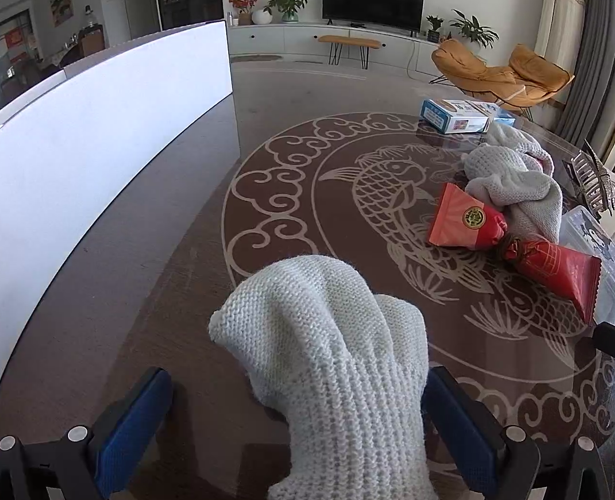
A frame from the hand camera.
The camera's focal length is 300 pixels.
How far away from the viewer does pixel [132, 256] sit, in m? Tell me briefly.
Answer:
Along the camera's viewing axis, pixel [132, 256] is 0.157 metres out.
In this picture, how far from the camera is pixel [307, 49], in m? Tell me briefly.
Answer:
Measured from the camera, pixel [307, 49] is 2.330 metres away.
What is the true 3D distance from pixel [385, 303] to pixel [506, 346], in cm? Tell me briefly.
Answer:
The actual distance between pixel [385, 303] and pixel [506, 346] is close to 8.7 centimetres.
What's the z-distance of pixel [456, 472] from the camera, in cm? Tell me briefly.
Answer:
In this image, the depth of pixel [456, 472] is roughly 8.5 centimetres.
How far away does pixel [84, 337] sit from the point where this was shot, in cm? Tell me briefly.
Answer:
The estimated depth of pixel [84, 337] from the camera is 12.0 centimetres.
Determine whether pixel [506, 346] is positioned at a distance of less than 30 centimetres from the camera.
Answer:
Yes
